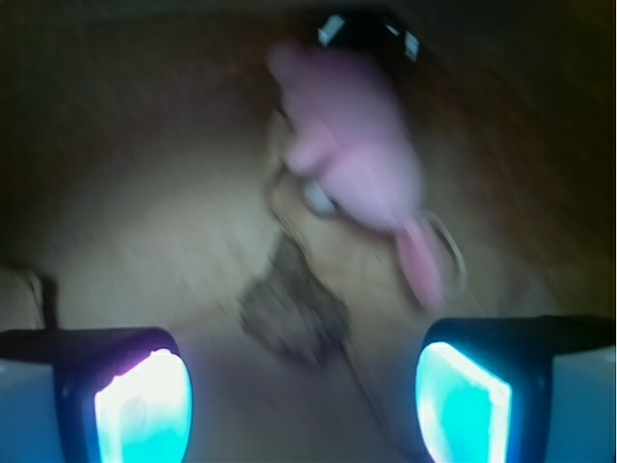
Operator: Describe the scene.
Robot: A dim, blurry view looks down on a pink, soft-looking toy with a tail-like end, lying near a dark shiny object. Below it is a brownish-grey, roughly diamond-shaped patch or item on a pale brown surface. Two gripper fingers with glowing cyan lights show at the bottom corners.
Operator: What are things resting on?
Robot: A pale brown, wood-like surface
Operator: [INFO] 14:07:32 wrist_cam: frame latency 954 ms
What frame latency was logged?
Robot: The logged frame latency was 954 ms.
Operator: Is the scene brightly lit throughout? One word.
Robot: No
Operator: Let me know the depth of the surface at (362, 400).
Robot: 12.0 centimeters
